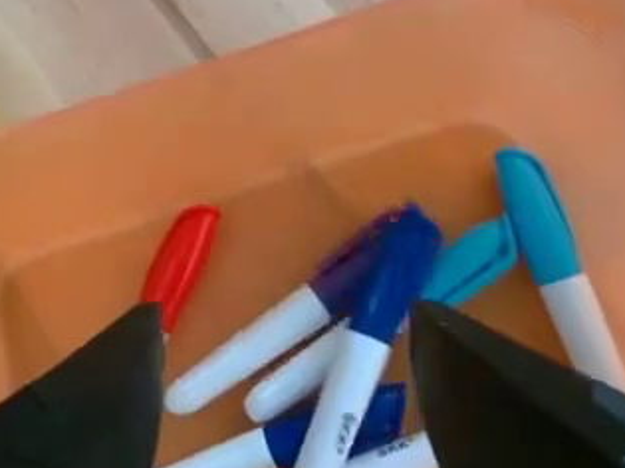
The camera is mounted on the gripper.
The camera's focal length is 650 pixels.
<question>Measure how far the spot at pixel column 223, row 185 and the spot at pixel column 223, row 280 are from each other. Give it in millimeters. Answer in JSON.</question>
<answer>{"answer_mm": 30}</answer>
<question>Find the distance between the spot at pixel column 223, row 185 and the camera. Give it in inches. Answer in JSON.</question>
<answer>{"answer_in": 7.9}</answer>
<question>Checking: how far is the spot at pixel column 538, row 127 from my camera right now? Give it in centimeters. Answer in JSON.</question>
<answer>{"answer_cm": 20.4}</answer>
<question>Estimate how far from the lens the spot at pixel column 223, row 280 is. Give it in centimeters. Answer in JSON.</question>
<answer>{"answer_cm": 19.4}</answer>
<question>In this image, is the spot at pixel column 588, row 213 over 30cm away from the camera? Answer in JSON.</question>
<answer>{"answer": false}</answer>
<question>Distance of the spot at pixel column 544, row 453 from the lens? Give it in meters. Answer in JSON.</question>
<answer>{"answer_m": 0.073}</answer>
